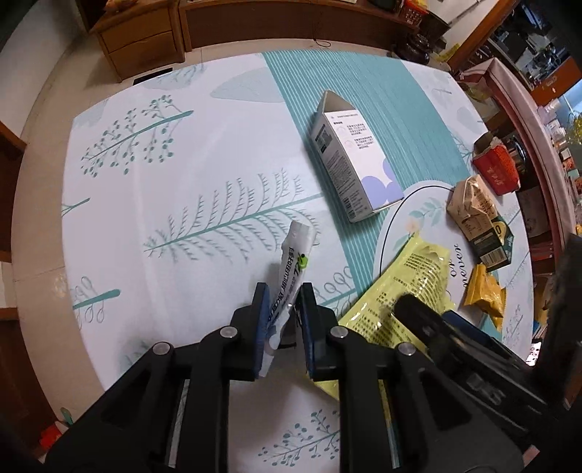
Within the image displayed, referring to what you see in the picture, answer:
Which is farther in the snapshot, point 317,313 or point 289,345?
point 289,345

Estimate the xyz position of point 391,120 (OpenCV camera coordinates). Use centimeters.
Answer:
(11.5, -12.0, 20.4)

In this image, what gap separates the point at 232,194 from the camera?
0.528ft

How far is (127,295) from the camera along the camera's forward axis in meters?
0.13

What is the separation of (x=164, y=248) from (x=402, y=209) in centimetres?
20.0

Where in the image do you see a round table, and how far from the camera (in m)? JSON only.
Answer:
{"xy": [218, 153], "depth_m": 0.165}

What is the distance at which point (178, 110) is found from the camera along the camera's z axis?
6.60 inches

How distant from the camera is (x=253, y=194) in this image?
16.3 cm

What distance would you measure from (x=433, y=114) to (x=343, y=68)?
0.14m

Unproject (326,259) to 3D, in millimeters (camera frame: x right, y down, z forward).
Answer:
(30, 21, 163)

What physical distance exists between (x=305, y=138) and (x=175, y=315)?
0.17 metres

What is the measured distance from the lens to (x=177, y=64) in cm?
94.9

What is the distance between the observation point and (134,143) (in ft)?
0.51

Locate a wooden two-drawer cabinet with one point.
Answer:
[142, 40]

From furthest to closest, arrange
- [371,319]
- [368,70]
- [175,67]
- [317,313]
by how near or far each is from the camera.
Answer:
[175,67] → [368,70] → [371,319] → [317,313]

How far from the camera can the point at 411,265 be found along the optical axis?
6.00 inches

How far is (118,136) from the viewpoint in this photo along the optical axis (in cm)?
15.4

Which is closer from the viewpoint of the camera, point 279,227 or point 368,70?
point 279,227

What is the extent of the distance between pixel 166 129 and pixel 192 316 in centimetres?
15.6
